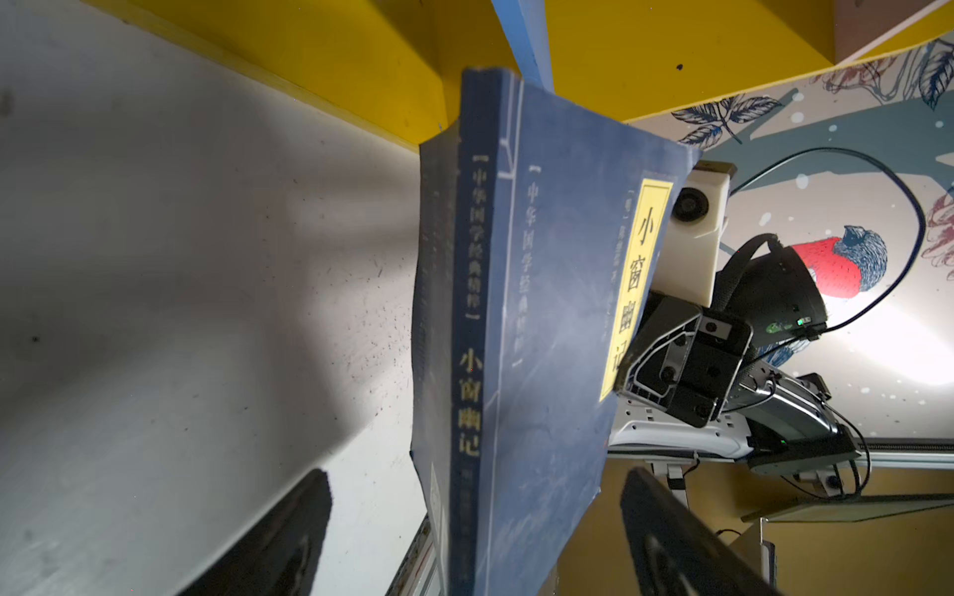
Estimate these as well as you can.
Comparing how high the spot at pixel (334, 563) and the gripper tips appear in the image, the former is lower.
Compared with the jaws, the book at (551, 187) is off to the right.
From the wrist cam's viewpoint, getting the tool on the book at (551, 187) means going up.
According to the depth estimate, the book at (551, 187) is 3.0 inches from the camera.
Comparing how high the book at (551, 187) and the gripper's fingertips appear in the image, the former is higher.
